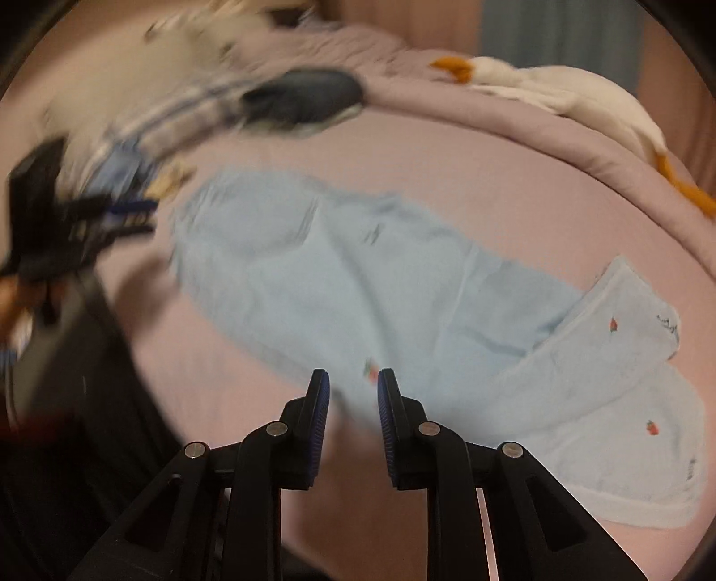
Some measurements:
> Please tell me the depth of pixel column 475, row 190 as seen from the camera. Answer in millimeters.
305 millimetres
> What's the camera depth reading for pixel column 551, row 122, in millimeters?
346 millimetres
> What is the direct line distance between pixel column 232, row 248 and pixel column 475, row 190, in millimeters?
293 millimetres
